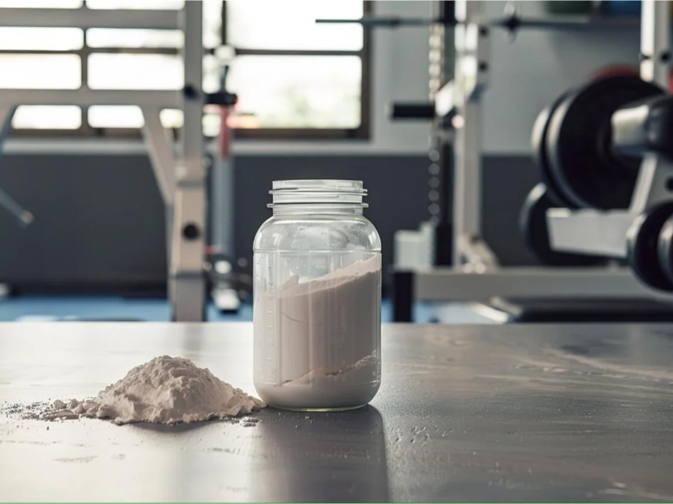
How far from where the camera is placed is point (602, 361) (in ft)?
2.60

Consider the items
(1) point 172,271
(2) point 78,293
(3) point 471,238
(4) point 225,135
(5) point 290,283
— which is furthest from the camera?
(2) point 78,293

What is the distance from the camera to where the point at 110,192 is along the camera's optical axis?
539 cm

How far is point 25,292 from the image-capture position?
5399 millimetres

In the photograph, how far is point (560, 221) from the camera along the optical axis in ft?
8.49

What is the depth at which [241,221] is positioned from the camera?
17.9 ft

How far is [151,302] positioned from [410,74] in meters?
2.16

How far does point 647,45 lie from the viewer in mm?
3014

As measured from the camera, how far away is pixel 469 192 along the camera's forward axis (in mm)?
3445

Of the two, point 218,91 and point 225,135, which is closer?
point 218,91

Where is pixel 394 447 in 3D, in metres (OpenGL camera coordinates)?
(0.03, -0.10, -0.45)

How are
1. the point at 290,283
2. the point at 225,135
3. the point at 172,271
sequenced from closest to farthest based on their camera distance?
the point at 290,283
the point at 172,271
the point at 225,135

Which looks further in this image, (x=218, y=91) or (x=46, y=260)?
(x=46, y=260)

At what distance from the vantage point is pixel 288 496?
1.18ft

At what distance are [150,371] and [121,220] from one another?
5.02 metres

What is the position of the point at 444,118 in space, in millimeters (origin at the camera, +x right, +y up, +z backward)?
(425, 524, -3392)

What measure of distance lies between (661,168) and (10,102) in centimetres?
179

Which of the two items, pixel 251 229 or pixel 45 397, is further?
pixel 251 229

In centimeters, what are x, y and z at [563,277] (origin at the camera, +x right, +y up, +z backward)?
(71, -8, -270)

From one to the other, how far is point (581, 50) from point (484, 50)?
8.79ft

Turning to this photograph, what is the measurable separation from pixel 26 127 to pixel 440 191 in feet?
10.2

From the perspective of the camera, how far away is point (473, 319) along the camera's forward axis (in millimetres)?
2547

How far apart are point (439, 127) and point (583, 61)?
2.45 meters
